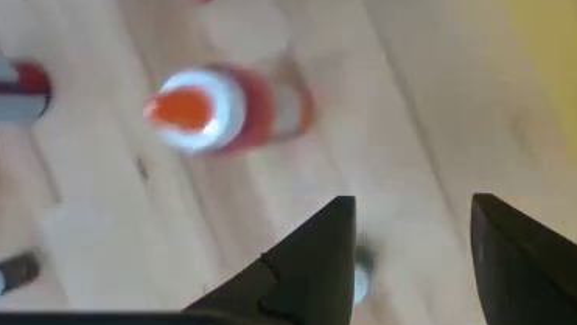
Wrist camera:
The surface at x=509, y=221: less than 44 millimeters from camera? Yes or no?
No

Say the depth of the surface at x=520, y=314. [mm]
About 77 millimeters

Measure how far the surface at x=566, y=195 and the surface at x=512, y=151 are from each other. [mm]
About 33 millimeters

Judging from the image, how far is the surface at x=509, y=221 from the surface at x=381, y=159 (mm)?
About 167 millimeters

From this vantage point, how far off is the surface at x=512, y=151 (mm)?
About 232 millimeters

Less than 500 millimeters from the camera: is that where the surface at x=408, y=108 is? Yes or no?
Yes

